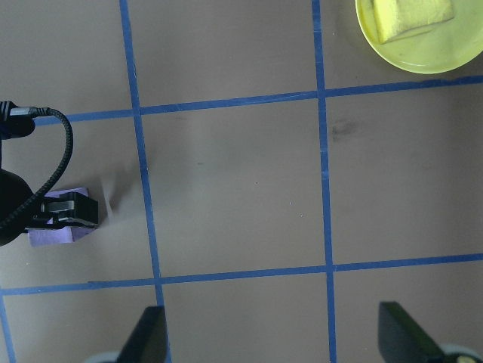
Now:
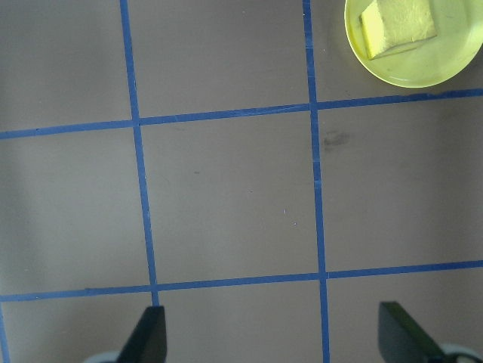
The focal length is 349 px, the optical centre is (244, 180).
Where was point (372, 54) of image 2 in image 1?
[384, 38]
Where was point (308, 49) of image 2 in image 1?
[316, 33]
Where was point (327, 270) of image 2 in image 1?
[334, 263]
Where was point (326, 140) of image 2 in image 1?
[334, 129]
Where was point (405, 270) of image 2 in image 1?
[415, 262]
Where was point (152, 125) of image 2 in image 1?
[153, 115]
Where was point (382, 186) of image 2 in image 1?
[392, 177]
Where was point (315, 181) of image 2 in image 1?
[323, 172]
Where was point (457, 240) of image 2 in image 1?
[469, 232]
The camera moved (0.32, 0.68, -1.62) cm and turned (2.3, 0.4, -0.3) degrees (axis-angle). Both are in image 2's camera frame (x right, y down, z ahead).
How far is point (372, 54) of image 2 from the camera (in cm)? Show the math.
Same point in image 1: (384, 38)
Lens distortion: small
Corrected for the turn = (384, 38) rotated by (-2.3, -0.4, 0.3) degrees = (380, 55)
Parallax in x = 380 - 372 = 8 px, too small to triangulate
Depth by eye ~ 44.3 cm
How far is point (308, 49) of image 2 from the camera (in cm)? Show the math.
Same point in image 1: (316, 33)
Lens distortion: small
Corrected for the turn = (316, 33) rotated by (-2.3, -0.4, 0.3) degrees = (313, 50)
Parallax in x = 313 - 308 = 5 px, too small to triangulate
Depth by eye ~ 46.4 cm
